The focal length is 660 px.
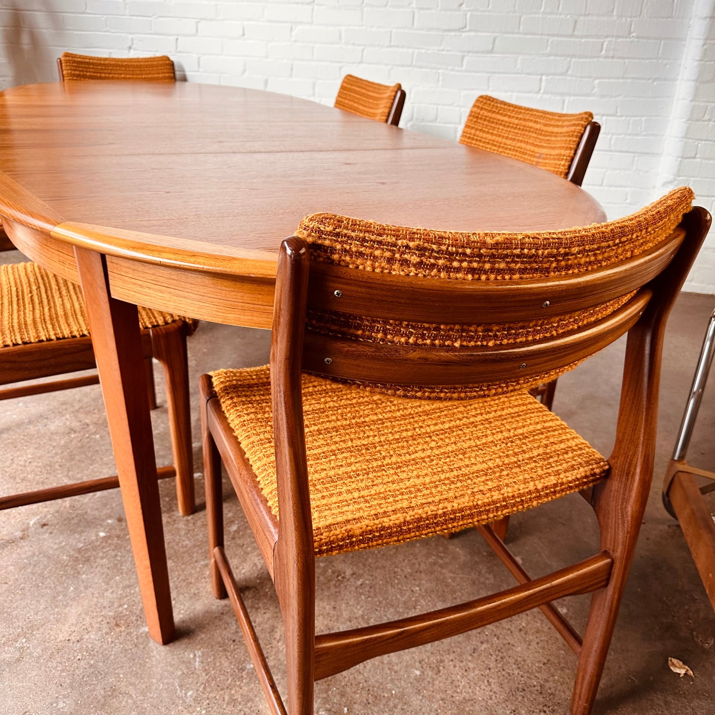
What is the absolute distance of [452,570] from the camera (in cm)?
141

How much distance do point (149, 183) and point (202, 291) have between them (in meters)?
0.38

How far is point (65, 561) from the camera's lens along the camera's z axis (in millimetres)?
1385

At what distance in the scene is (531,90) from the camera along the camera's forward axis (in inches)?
113

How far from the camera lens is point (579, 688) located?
3.55 feet

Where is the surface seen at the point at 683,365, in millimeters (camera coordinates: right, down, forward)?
(1175, 30, 2365)

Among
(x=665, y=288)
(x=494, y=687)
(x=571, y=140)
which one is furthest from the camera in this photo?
(x=571, y=140)

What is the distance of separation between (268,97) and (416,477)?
173 cm

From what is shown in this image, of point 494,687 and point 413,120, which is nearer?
point 494,687

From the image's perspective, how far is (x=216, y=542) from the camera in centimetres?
122

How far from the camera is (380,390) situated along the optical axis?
665mm

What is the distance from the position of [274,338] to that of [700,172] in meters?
2.87

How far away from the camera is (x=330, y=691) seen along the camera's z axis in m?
1.14

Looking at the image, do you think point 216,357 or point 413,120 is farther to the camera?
point 413,120

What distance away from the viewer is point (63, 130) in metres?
1.43

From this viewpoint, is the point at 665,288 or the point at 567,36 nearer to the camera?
the point at 665,288

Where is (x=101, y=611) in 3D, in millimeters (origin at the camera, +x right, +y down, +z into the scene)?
(-495, 492, 1271)

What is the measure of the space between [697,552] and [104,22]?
3080 mm

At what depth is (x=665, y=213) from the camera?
0.70 meters

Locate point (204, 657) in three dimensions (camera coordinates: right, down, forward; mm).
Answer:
(-276, 543, 1186)

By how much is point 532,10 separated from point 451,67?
0.39 metres

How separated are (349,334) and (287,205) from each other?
0.47 m

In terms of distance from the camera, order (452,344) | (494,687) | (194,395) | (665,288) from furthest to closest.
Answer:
(194,395)
(494,687)
(665,288)
(452,344)
